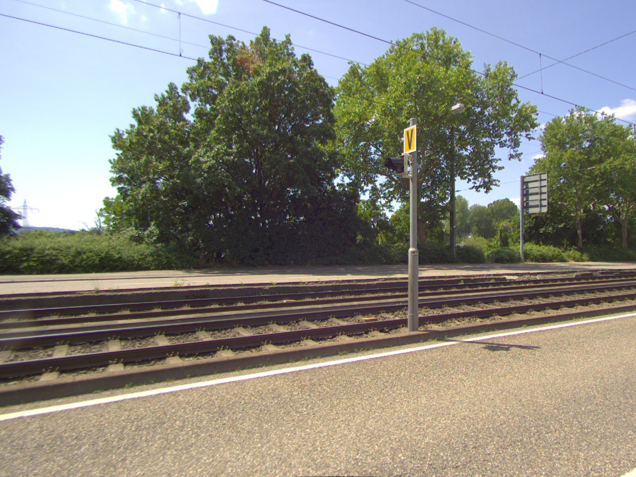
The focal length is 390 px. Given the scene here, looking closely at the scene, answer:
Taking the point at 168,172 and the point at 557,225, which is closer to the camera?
the point at 168,172

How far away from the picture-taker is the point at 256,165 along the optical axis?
79.3ft

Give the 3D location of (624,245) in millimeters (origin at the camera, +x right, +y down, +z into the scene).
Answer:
(40368, 875, 49240)

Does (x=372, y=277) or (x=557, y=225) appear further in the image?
(x=557, y=225)

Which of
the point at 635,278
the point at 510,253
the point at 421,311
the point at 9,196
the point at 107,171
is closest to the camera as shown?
the point at 421,311

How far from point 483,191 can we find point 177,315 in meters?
23.5

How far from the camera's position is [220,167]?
2082 centimetres

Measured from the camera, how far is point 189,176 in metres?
19.6

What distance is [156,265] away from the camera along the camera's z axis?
67.3 feet

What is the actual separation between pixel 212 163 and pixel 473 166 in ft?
55.6

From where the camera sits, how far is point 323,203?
24.8 metres

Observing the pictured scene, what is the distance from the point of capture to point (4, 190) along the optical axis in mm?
19543

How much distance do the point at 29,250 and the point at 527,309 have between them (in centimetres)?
1998

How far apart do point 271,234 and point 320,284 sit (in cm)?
1149

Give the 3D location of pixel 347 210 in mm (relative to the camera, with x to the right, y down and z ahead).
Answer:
(2084, -1873, 27365)

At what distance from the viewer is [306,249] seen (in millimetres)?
24866

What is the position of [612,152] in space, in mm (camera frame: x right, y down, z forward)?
(31089, -8742, 39520)

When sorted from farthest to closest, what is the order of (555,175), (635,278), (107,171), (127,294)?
(555,175) → (107,171) → (635,278) → (127,294)

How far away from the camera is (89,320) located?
25.2 feet

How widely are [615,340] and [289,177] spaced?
1689 centimetres

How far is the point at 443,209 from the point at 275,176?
47.1 feet

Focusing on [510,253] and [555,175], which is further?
[555,175]

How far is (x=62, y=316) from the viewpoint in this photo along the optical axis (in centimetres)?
881
